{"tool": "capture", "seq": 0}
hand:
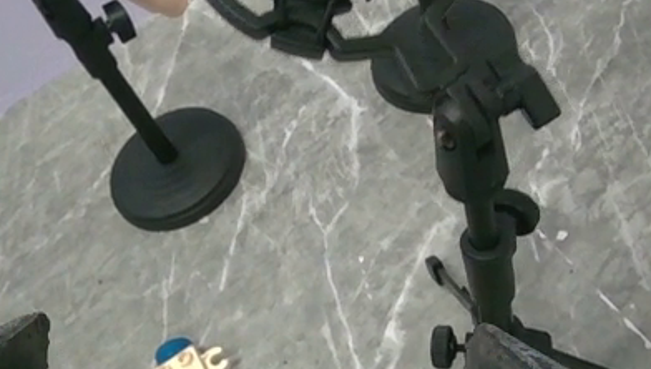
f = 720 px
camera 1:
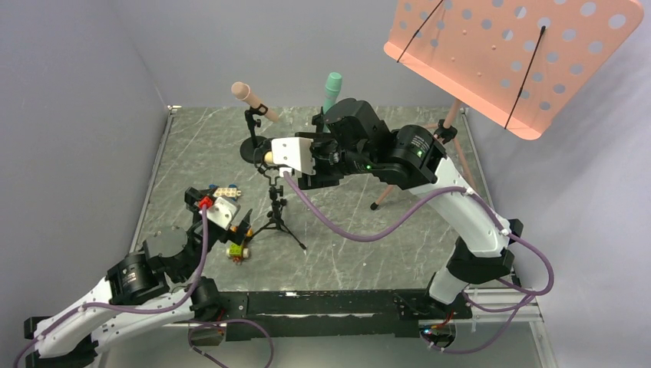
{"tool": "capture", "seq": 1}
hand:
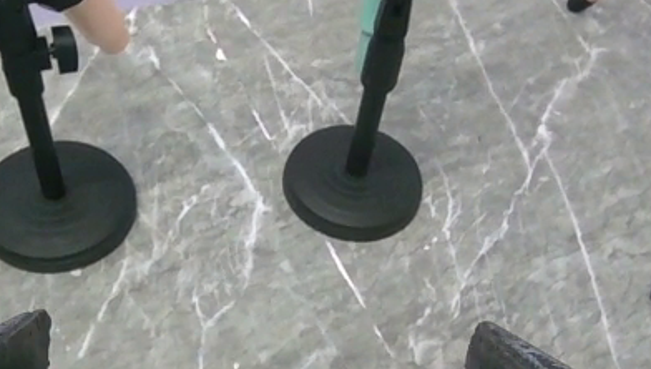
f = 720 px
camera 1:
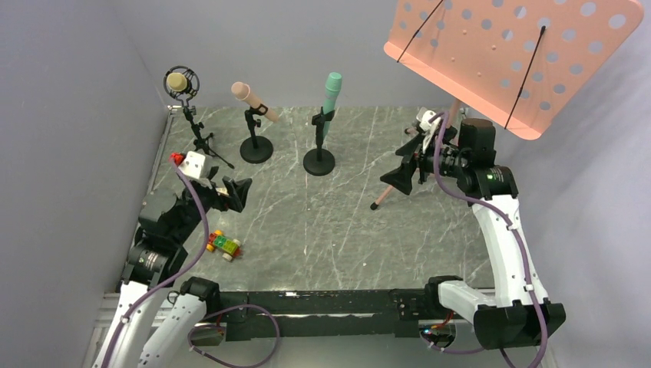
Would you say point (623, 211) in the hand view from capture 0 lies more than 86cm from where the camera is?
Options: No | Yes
No
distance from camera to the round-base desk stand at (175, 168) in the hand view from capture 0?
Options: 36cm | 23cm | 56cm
56cm
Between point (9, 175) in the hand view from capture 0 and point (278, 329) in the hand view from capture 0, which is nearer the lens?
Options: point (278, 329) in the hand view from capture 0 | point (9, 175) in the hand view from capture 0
point (278, 329) in the hand view from capture 0
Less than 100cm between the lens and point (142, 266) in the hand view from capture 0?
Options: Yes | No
Yes
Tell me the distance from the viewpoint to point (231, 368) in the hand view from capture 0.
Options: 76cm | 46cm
46cm
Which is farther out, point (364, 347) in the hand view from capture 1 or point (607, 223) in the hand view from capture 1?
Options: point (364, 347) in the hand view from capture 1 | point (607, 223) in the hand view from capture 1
point (607, 223) in the hand view from capture 1
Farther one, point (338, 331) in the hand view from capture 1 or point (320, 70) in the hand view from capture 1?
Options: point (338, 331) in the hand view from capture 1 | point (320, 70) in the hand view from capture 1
point (320, 70) in the hand view from capture 1
